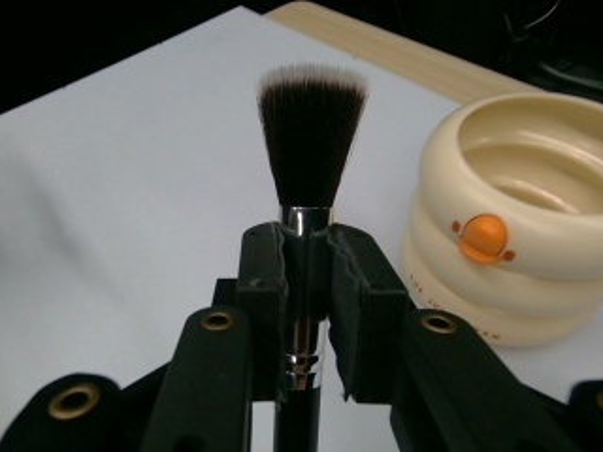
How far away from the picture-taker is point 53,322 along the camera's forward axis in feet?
0.818

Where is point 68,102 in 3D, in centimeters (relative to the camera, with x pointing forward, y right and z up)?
(40.9, -24.5, 13.0)

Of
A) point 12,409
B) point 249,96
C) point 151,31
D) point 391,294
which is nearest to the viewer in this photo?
point 391,294

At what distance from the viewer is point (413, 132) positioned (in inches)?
13.68

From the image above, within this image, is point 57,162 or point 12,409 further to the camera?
point 57,162

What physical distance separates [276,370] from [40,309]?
0.254 m

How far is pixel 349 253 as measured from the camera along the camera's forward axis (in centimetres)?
8.0

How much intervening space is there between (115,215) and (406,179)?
0.223 m

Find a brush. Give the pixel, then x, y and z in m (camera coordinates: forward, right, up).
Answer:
(311,142), at (0.083, 0.002, 0.017)

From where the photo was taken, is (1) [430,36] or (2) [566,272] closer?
(2) [566,272]

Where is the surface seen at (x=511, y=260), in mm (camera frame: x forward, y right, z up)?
(170, 83, -14)

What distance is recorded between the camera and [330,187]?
8.6 cm

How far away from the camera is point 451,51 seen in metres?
1.287

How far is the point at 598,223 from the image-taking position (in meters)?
0.161

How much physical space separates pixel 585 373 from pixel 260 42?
1.371ft

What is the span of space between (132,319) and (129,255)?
5.2 centimetres

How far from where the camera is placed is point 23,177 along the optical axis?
1.108 ft

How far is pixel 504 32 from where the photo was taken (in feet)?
4.262
